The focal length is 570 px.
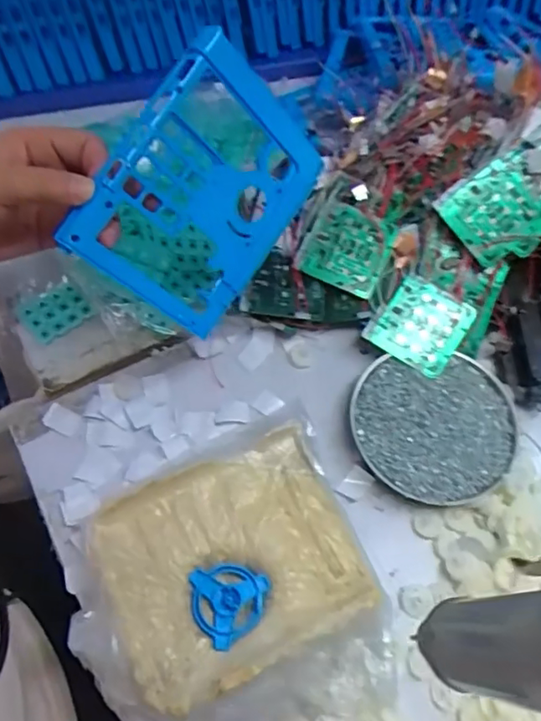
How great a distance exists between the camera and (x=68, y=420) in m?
0.49

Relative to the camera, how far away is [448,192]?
490 millimetres

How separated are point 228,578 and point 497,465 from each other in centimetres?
22.8

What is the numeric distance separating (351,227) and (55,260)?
25.9 cm

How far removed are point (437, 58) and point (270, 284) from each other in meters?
0.27

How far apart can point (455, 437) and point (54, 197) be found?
0.34m

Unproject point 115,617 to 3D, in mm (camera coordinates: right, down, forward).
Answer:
(-106, 176, 390)

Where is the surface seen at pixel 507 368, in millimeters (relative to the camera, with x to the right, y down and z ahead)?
(211, 7, 506)

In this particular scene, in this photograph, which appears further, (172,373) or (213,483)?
(172,373)

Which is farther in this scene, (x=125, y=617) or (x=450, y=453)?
(x=450, y=453)

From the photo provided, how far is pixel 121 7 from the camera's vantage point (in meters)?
0.57

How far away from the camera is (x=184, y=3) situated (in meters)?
0.60

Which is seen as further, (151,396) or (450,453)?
(151,396)

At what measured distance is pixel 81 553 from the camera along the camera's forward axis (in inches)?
17.17

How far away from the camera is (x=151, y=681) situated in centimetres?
37.1

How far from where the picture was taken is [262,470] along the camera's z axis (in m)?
0.45

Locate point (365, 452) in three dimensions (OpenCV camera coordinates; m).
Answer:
(0.077, 0.075, 0.463)

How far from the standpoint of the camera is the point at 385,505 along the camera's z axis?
0.46 m

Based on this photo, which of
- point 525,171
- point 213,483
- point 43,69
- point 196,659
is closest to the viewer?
point 196,659

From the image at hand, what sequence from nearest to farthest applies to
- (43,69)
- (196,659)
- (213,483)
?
1. (196,659)
2. (213,483)
3. (43,69)

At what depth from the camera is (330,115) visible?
645mm

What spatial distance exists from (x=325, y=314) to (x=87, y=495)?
0.831ft

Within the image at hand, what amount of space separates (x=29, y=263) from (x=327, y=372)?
27.9cm
